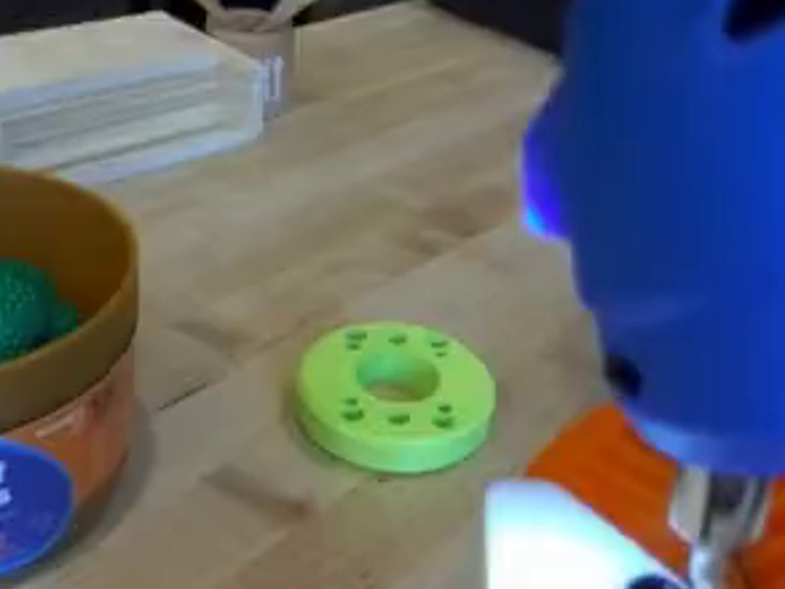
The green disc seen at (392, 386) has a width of 3.4 inches.
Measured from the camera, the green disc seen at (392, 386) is 17.6 inches away.
